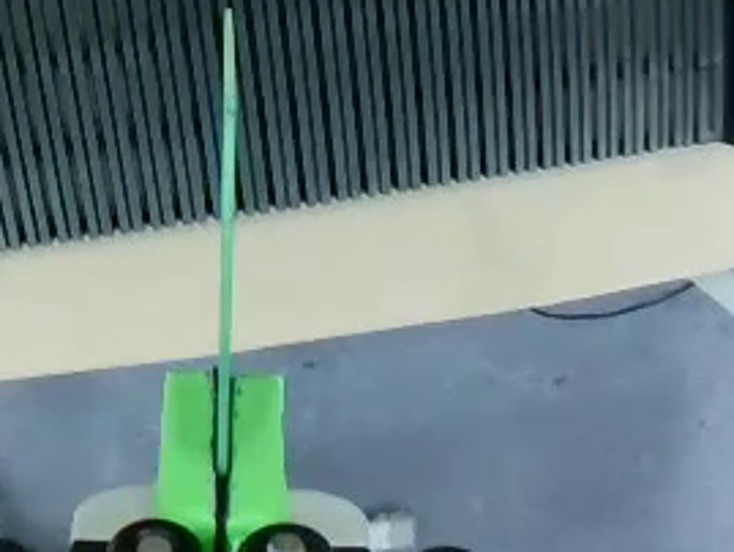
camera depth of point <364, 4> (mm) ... 456
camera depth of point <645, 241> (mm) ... 565
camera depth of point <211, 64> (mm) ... 451
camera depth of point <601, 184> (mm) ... 544
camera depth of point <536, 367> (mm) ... 1694
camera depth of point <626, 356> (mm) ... 1734
